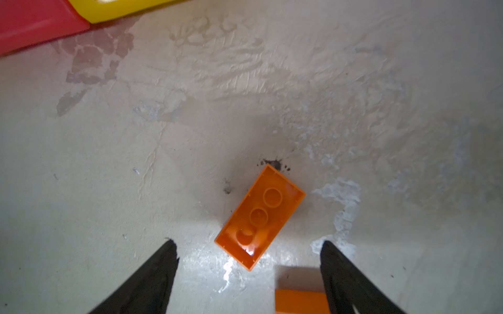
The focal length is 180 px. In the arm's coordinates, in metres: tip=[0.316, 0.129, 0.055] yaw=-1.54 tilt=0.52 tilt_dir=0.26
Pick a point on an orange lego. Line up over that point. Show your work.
Orange lego: pixel (271, 201)
Spot straight below the gripper: (255, 233)
Error right in the picture ~ 0.012 m
Error up in the picture ~ 0.022 m
Picture right, in the arm's axes = (cos(yaw), sin(yaw)) = (cos(-1.54), sin(-1.54)) = (0.031, -1.000)
Picture up, in the arm's axes = (-sin(yaw), cos(yaw)) = (1.000, 0.031)
Move = error right * picture right + error up * picture up = 0.012 * (0.031, -1.000) + 0.022 * (1.000, 0.031) = (0.022, -0.011) m
Goal = tip + move = (0.316, 0.129) + (0.022, -0.011) = (0.338, 0.118) m
Distance to move = sqrt(0.022**2 + (-0.011)**2) = 0.025 m
Already lined up (within 0.02 m)? 0.025 >= 0.02, so no
